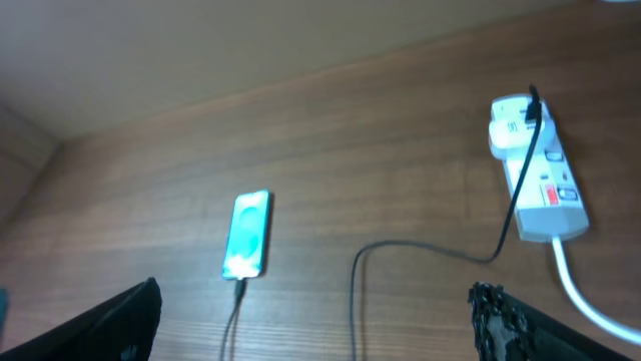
What does the phone at (243, 264) measure lengthwise in centimeters?
=> 14.4 centimetres.
What distance is the phone at (243, 264) from the camera at in centimeters?
=> 49.0 centimetres.
